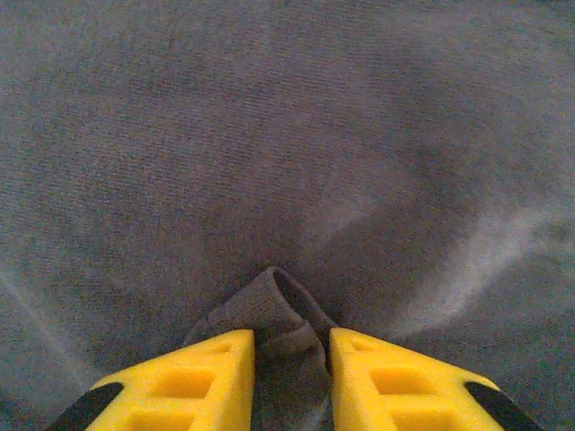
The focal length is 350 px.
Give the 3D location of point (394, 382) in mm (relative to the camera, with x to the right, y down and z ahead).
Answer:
(21, 35, 71)

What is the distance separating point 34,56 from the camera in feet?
0.300

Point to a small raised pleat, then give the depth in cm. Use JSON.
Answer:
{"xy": [283, 310], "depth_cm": 8.5}

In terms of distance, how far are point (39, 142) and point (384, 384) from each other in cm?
10.5

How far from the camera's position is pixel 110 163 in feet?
0.308

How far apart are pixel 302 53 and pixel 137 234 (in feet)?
0.212

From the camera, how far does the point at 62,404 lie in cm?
10.6

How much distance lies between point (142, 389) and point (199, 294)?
0.036m

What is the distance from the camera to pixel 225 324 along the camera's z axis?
3.54 inches

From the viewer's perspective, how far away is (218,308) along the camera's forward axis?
9.5 centimetres

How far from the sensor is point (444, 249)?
9.1 centimetres

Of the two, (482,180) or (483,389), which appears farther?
(482,180)

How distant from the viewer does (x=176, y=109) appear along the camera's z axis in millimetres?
91

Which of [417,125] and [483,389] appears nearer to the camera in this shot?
[483,389]

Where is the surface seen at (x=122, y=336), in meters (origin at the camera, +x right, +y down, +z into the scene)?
(-0.049, 0.036, 0.101)

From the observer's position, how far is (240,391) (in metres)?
0.072

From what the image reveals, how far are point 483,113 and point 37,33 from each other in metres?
0.115
